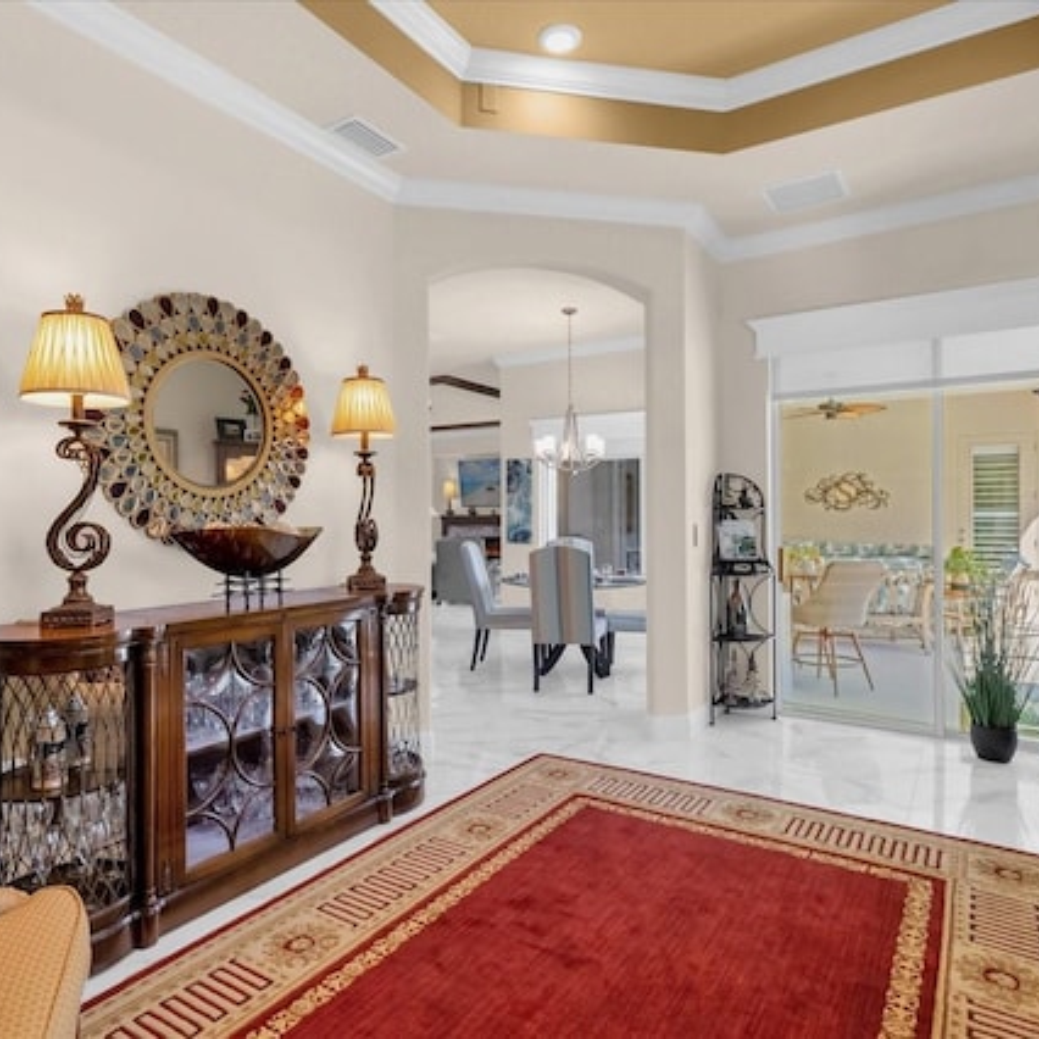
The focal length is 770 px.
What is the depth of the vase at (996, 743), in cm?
385.4
